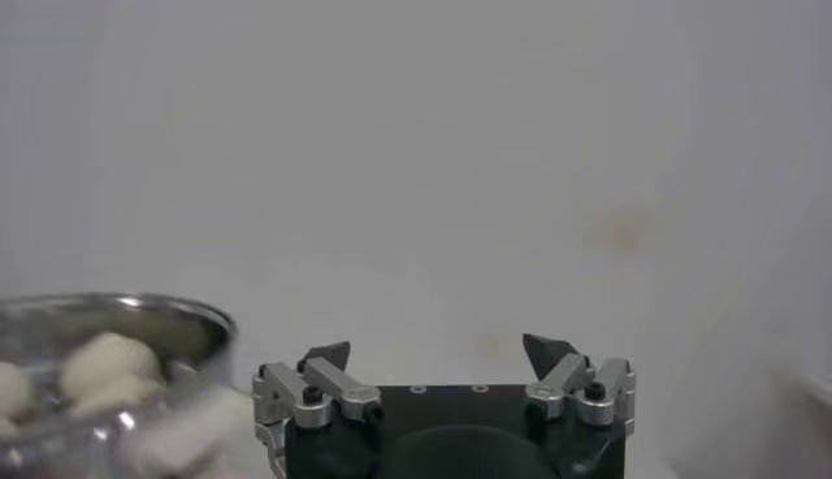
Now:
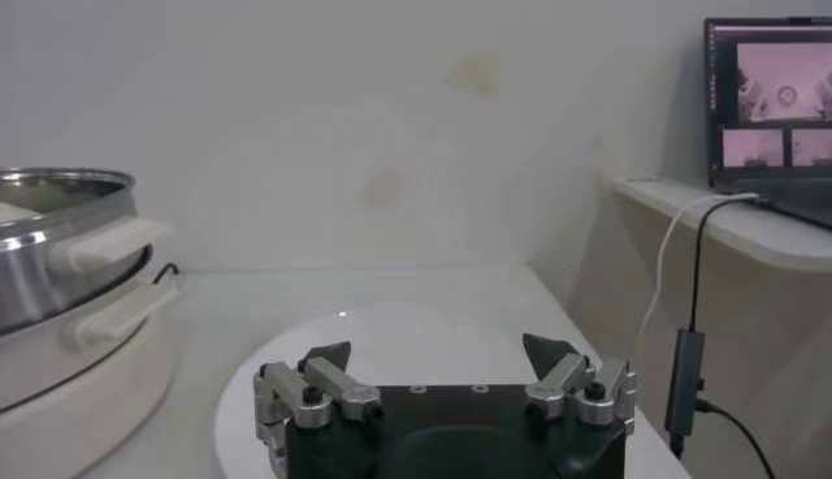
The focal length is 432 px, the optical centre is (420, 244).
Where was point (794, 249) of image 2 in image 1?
out of view
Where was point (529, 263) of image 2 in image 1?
[677, 461]
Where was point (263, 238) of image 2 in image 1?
[358, 376]
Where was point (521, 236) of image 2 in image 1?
[668, 424]
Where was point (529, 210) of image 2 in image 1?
[681, 393]
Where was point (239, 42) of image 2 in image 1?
[371, 175]
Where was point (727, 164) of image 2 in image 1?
out of view
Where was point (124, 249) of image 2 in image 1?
[198, 444]
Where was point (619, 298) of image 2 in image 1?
out of view
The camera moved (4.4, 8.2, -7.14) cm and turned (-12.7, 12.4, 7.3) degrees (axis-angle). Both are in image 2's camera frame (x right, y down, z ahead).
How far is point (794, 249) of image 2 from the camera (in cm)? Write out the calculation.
In image 1: out of view, so can't triangulate
Depth by eye ≈ 41.7 cm
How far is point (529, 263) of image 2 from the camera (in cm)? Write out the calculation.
In image 1: (677, 461)
Lens distortion: small
With the camera's turn undone = (677, 461) rotated by (12.7, -12.4, -7.3) degrees = (566, 315)
Disparity in y = 315 − 263 = 52 px
Pixels from centre = 315 − 244 = 71 px
Depth = (focal length × move down − pixels from centre × move ahead) / disparity = (432 × 8.2 − 71 × (-7.14)) / 52 = (3542.4 − (-506.94)) / 52 = 4049.34 / 52 = 77.9 cm
